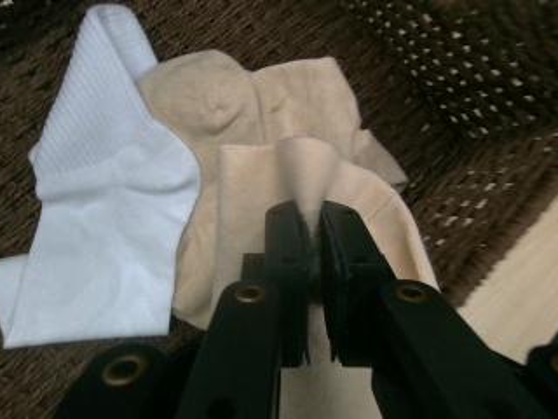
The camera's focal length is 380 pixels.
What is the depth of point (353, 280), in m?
0.08
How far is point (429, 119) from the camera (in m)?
0.28
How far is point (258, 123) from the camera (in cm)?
22.1
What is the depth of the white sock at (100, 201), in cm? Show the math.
True size ≈ 18.2 cm
Edge pixels: (70, 339), (139, 27)
Size in the image = sqrt((139 - 70)^2 + (339 - 27)^2) = 320 px
Depth = focal length * true size / size in the image = 380 * 18.2 / 320 = 21.6 cm
